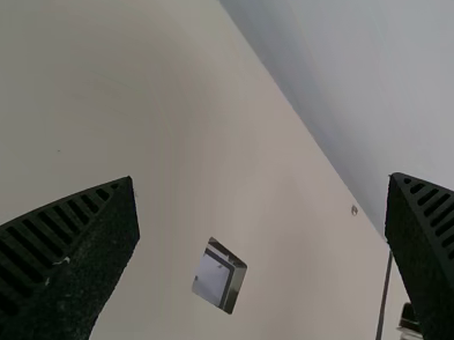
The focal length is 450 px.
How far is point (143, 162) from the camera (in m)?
0.337
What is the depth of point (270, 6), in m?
0.440
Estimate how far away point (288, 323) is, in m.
0.486
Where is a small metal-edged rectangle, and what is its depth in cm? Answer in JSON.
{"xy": [221, 276], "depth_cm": 40.3}
